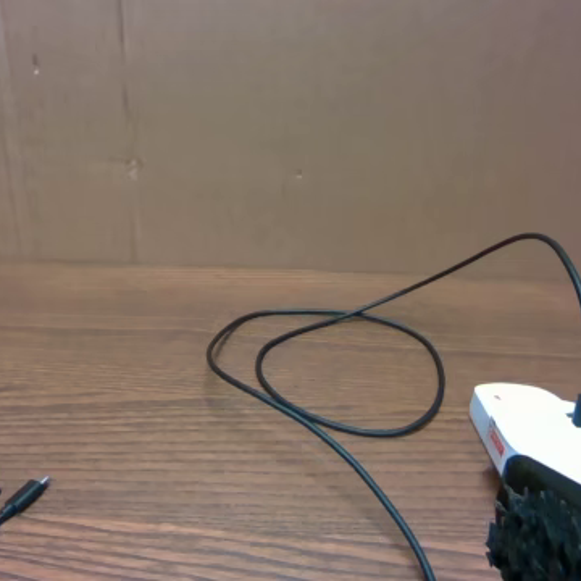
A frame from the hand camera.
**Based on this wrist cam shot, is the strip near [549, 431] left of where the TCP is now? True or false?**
false

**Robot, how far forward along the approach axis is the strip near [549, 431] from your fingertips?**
approximately 16.7 centimeters

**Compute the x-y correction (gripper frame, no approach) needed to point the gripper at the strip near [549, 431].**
17.3 centimeters right, 12.7 centimeters down

